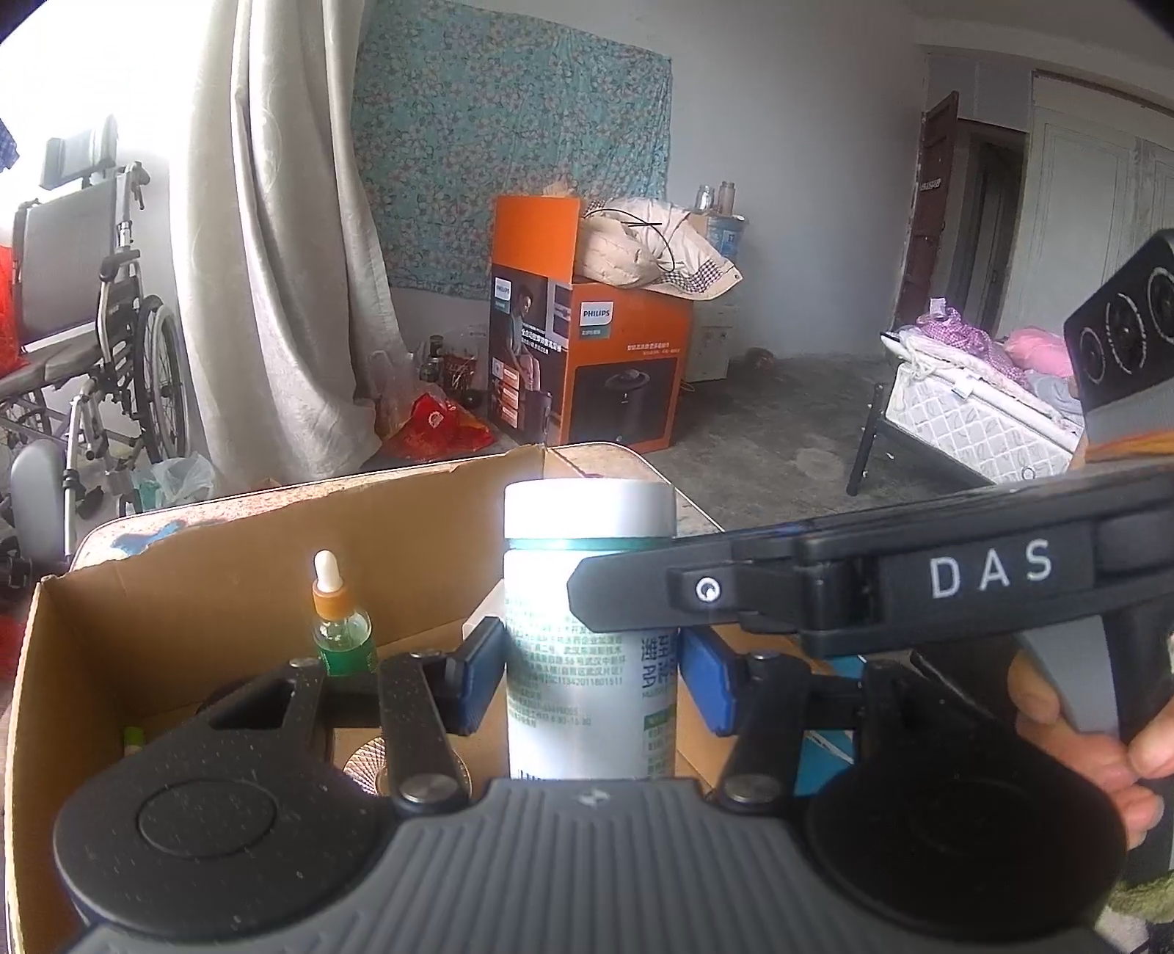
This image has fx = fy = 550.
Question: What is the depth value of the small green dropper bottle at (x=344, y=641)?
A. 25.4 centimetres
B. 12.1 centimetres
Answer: A. 25.4 centimetres

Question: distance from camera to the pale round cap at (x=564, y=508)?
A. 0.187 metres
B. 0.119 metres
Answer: B. 0.119 metres

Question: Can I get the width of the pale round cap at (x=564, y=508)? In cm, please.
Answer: 1.3 centimetres

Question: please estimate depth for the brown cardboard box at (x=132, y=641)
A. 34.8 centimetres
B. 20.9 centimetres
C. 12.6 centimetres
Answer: B. 20.9 centimetres

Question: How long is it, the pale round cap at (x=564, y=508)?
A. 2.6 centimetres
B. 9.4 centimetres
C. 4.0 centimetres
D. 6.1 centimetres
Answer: C. 4.0 centimetres

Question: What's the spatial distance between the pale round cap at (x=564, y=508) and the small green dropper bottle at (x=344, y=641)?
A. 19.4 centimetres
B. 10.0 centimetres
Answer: A. 19.4 centimetres

